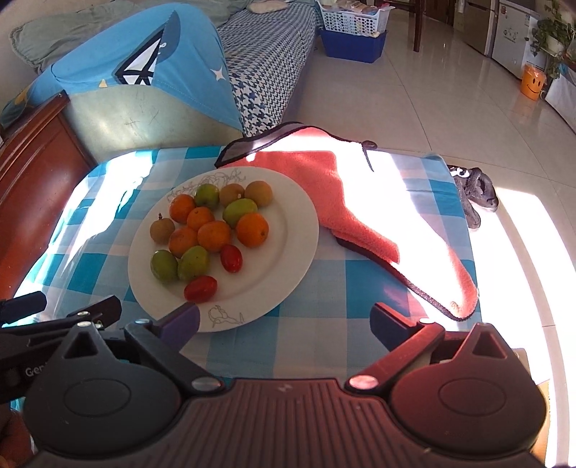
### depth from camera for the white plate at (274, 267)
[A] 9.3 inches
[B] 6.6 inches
[A] 9.3 inches

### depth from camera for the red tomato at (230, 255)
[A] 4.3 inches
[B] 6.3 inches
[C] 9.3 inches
[C] 9.3 inches

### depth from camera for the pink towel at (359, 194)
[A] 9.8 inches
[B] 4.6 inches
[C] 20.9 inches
[A] 9.8 inches

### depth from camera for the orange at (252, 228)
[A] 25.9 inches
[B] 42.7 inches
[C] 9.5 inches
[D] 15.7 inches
[C] 9.5 inches

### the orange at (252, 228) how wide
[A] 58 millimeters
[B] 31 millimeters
[B] 31 millimeters

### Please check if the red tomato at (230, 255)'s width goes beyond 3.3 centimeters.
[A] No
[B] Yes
[A] No

